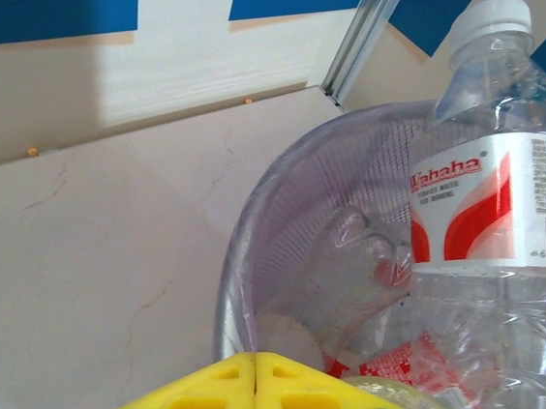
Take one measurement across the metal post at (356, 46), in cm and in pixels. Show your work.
True size ≈ 5.2 cm
Endpoints: (343, 39), (369, 53)
Size in pixels = √((369 - 343)² + (53 - 39)²) = 30 px
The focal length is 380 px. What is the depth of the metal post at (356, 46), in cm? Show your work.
Distance from the camera = focal length · true size / size in pixels = 380 · 5.2 / 30 = 65.9 cm
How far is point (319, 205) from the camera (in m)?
0.193
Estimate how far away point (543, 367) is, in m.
0.146
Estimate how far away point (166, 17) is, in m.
0.434
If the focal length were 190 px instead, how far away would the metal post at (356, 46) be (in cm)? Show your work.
Distance from the camera = focal length · true size / size in pixels = 190 · 5.2 / 30 = 32.9 cm
